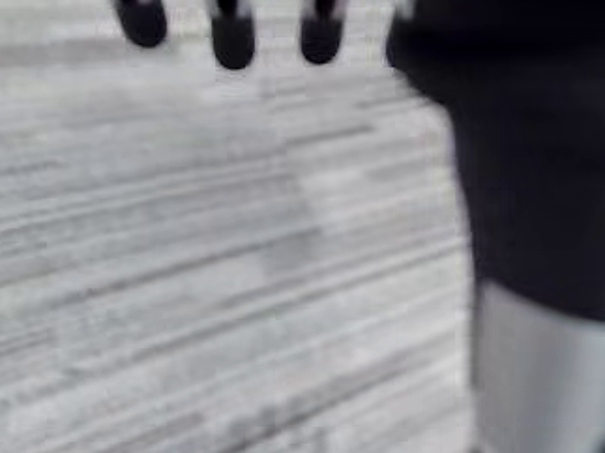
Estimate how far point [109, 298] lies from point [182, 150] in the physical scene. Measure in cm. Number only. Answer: 17.4
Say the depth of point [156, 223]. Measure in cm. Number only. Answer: 54.9
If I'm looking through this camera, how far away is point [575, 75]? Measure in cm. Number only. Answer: 5.1
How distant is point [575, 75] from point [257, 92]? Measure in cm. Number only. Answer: 63.4
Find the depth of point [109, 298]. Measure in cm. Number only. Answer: 50.6
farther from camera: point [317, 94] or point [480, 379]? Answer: point [317, 94]
